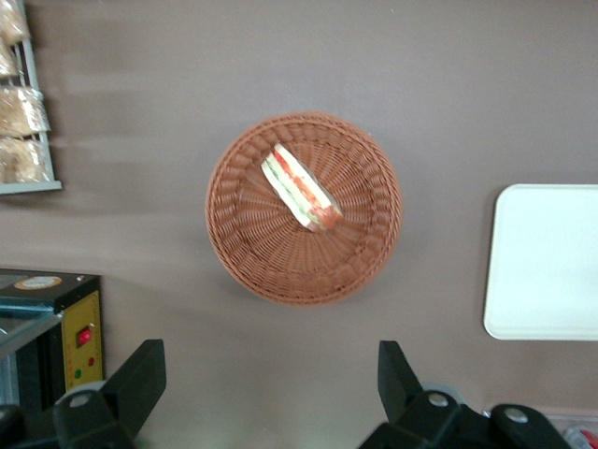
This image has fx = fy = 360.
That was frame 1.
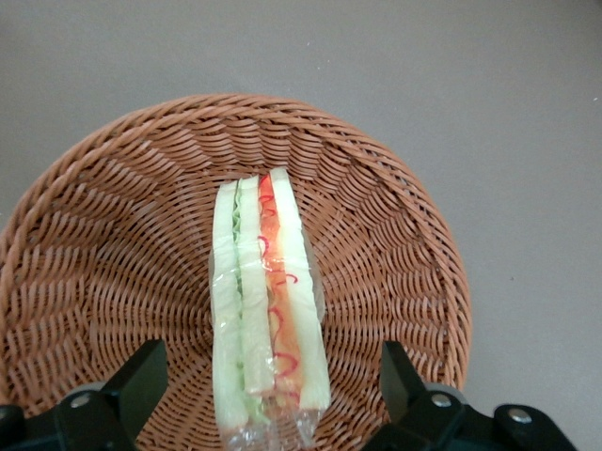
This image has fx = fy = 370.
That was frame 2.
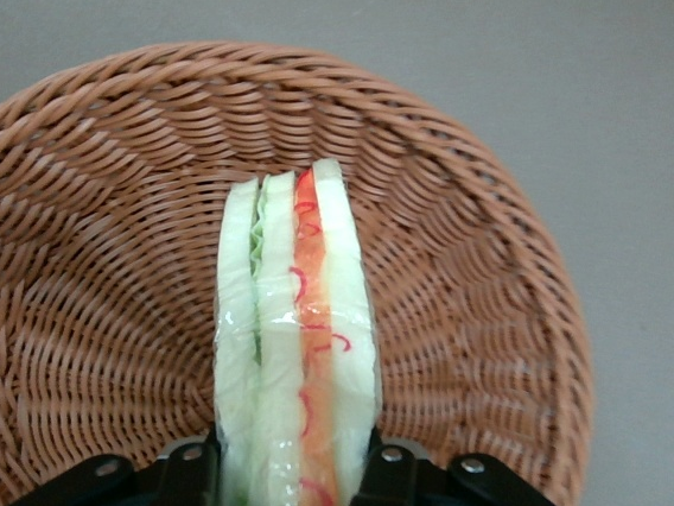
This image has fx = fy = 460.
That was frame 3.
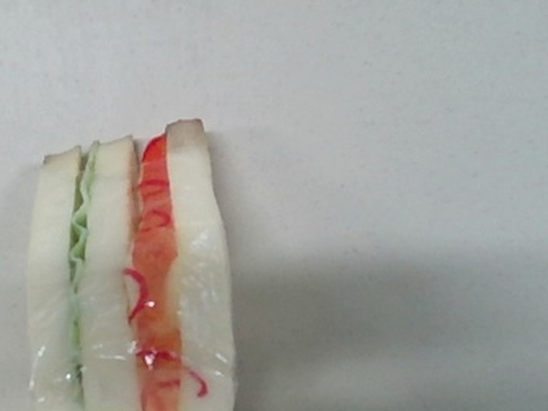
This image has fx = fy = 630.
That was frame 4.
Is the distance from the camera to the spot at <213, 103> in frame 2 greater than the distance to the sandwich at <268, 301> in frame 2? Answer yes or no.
yes
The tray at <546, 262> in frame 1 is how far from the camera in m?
~0.602 meters
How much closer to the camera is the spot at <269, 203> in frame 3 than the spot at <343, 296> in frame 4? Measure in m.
0.049 meters
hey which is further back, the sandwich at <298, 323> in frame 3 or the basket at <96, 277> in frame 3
the basket
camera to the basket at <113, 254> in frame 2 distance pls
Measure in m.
~0.251 meters
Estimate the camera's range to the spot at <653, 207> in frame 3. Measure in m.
~0.248 meters
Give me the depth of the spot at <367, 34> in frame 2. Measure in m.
~0.272 meters
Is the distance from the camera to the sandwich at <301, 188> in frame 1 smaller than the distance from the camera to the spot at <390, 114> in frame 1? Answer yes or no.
yes
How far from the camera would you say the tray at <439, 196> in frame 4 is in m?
~0.217 meters
